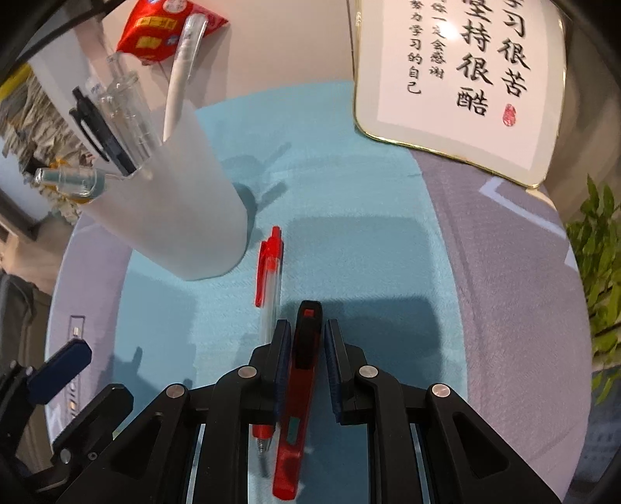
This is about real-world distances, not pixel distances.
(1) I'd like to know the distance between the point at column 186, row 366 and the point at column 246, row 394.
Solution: 0.085 m.
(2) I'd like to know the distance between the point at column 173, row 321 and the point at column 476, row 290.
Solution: 0.200 m.
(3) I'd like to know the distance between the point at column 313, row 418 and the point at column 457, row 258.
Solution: 0.129 m.
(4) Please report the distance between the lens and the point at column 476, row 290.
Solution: 0.122 m.
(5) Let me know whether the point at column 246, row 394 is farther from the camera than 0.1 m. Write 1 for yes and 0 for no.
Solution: 0
